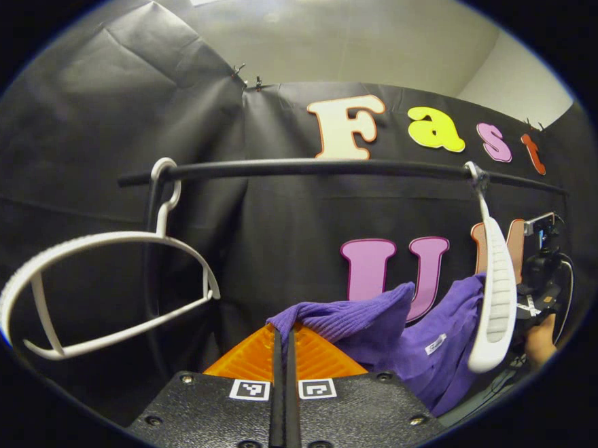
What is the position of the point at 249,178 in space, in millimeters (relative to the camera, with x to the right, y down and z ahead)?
(-141, -146, 592)

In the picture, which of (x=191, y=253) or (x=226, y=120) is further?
(x=226, y=120)

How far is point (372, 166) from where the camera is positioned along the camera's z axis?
0.19 m

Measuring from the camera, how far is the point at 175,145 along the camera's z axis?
1.186ft

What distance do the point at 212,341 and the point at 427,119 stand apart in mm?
1049

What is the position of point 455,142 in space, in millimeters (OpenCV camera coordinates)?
(555, -318, 562)

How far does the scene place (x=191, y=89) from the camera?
399mm

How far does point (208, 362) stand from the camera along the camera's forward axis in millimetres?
416

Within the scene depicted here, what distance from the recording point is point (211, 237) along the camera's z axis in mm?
458

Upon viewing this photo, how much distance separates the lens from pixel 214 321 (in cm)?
47.8

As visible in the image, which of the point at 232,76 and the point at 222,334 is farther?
the point at 232,76

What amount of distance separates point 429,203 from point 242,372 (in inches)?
24.36

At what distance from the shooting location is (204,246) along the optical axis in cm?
43.6

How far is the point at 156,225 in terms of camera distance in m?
0.18

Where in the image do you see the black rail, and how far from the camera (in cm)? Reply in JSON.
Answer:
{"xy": [325, 168], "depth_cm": 18.7}

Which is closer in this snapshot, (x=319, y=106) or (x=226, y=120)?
(x=226, y=120)

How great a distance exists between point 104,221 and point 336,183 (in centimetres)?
54.6

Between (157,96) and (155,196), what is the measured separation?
0.32m

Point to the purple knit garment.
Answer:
(393, 332)
